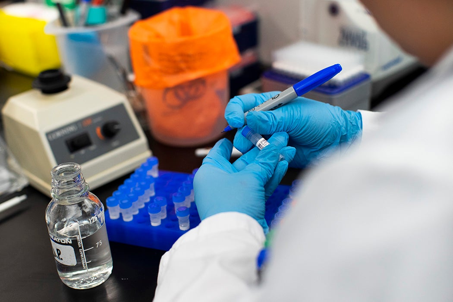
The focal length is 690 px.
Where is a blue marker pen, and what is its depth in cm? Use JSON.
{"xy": [296, 90], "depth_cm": 75.2}
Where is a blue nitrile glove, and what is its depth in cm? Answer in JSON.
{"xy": [298, 124], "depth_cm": 76.7}
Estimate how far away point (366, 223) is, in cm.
50.5
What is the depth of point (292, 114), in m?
0.76
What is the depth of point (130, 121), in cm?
93.6
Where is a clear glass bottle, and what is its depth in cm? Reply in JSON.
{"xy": [77, 229], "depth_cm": 70.5}
